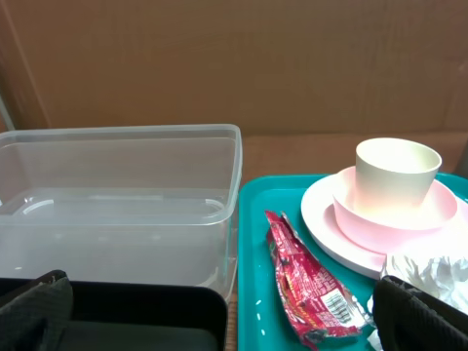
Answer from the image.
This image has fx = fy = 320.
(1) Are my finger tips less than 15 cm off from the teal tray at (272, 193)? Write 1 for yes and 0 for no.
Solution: 0
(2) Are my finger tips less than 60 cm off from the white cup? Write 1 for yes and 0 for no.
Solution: 1
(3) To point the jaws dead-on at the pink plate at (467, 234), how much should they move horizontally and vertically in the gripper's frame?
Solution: 24.1 cm right, 11.6 cm down
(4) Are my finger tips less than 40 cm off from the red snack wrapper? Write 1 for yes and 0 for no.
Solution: 1
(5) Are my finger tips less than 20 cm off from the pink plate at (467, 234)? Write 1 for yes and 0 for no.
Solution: 0
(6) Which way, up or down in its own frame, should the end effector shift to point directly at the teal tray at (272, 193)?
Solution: down
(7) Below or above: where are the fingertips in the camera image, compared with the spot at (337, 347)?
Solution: above
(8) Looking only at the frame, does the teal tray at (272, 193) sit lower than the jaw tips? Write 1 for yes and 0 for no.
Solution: 0
